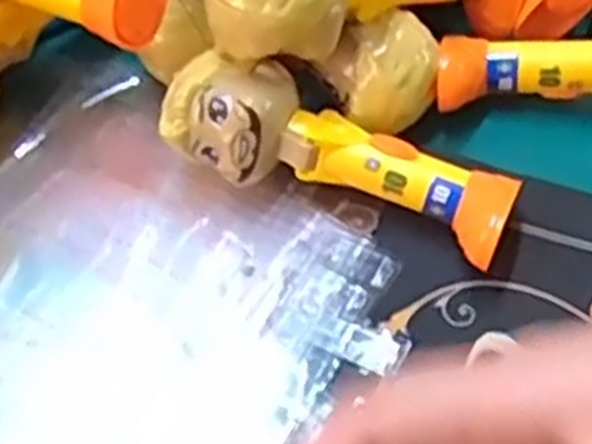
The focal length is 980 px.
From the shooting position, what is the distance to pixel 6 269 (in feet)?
1.12

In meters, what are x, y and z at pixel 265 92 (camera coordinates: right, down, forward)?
(-0.010, -0.043, 0.331)

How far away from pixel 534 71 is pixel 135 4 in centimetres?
14.2

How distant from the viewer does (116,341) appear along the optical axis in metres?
0.32

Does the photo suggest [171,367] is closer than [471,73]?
Yes

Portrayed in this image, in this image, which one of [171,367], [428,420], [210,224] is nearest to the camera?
[428,420]

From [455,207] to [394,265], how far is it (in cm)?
2.8

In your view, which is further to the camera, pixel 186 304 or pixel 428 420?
pixel 186 304

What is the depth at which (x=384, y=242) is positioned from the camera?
1.104 feet

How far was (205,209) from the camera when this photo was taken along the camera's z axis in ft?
1.14

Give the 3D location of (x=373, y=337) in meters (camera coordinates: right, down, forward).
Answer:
(0.025, 0.037, 0.315)

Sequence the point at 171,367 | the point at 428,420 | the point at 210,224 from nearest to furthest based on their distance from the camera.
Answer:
the point at 428,420 < the point at 171,367 < the point at 210,224

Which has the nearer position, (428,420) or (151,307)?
(428,420)

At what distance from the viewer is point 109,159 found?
0.37 metres

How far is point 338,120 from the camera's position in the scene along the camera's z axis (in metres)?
0.34

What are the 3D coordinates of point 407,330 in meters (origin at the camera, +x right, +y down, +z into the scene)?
(0.036, 0.035, 0.316)

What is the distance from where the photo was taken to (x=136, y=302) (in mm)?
325

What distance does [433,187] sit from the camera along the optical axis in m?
0.32

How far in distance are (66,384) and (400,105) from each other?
14.3cm

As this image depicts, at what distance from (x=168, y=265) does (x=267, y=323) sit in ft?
0.13

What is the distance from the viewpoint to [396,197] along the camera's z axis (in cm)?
32.8

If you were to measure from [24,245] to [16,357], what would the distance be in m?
0.04

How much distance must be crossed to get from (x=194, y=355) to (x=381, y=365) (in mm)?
59
